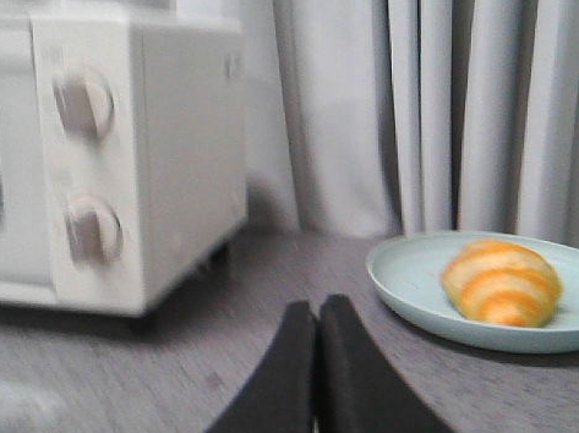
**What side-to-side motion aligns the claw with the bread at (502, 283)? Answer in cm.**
13 cm to the right

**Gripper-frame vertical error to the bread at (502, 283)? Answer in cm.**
14 cm down

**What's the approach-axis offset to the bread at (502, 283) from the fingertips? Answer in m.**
about 0.26 m

